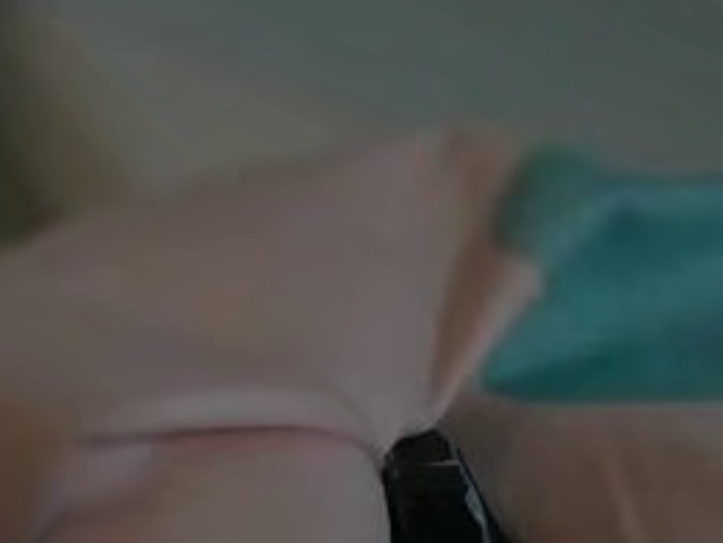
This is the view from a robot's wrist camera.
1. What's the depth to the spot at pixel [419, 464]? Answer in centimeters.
8.8cm
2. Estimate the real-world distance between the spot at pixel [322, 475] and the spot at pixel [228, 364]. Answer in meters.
0.015m
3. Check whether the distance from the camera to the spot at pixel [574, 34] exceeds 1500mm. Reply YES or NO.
NO
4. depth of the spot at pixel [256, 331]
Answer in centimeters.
9.3cm
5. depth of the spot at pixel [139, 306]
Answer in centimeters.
9.5cm
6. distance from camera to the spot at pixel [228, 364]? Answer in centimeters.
8.7cm
